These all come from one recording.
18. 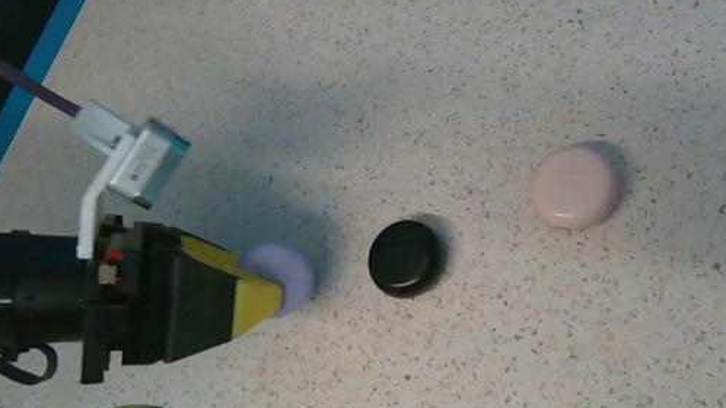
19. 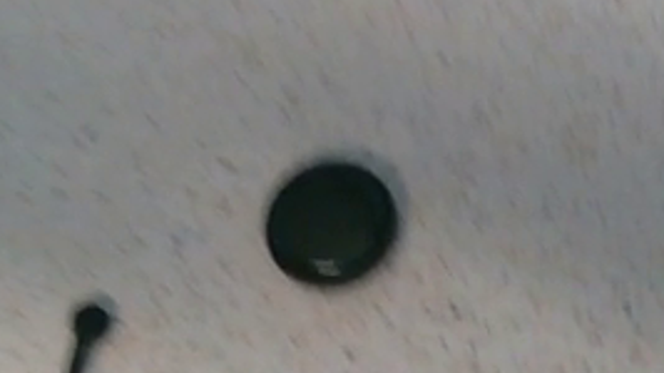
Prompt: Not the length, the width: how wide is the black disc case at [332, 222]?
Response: 4.8 centimeters

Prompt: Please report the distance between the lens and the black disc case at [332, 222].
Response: 34.9 centimeters

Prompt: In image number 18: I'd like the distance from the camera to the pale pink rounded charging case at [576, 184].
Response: 31.7 centimeters

